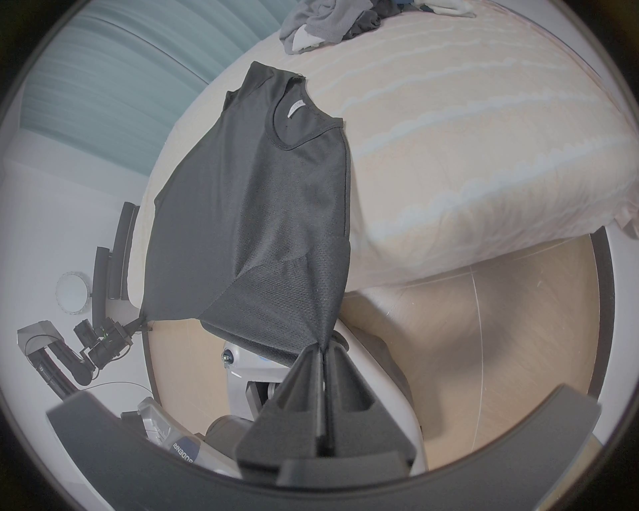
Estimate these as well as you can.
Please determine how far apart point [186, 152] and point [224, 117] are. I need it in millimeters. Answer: 227
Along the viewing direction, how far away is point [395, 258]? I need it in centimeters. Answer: 15.2
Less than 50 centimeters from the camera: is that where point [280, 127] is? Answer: Yes
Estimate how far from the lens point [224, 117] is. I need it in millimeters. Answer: 305
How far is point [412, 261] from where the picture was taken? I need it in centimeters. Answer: 16.1
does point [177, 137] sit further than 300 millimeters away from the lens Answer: Yes
